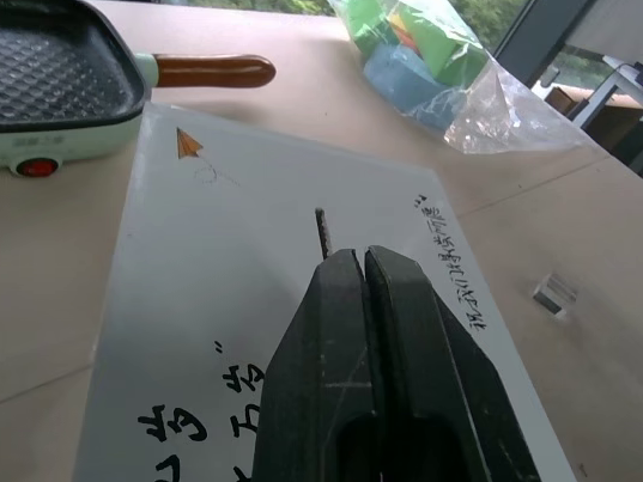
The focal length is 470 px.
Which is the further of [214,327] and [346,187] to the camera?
[346,187]

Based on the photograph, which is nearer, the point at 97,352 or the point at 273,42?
the point at 97,352

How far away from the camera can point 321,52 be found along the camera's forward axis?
0.607 meters

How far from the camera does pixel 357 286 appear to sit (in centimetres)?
8.1

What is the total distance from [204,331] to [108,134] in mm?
249

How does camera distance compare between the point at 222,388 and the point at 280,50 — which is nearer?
the point at 222,388

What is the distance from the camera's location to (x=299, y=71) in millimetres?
549

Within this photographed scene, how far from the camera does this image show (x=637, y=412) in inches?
14.59

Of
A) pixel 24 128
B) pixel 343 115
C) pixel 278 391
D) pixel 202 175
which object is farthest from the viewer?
pixel 343 115

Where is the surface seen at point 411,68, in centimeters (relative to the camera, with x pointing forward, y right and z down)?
(54.3, 10.5, -20.3)

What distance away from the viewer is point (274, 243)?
140mm

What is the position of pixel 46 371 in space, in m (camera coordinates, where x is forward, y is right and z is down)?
(0.229, -0.137, 0.065)

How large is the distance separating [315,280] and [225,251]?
5.1 cm

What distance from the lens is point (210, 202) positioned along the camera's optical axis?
0.142 meters

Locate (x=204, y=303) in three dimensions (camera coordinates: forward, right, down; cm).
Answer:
(11.8, -3.0, 1.6)

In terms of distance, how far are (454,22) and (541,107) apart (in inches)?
10.35

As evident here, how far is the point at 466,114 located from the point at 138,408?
57.2cm

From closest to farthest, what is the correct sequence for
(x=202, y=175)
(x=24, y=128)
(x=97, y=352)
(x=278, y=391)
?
1. (x=278, y=391)
2. (x=97, y=352)
3. (x=202, y=175)
4. (x=24, y=128)

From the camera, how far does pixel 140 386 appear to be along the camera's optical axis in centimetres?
9.8

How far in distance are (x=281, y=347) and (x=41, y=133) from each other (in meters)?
0.273

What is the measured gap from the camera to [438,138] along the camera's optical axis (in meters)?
0.565

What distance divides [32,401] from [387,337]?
0.722 ft

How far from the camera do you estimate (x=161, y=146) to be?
0.151 metres
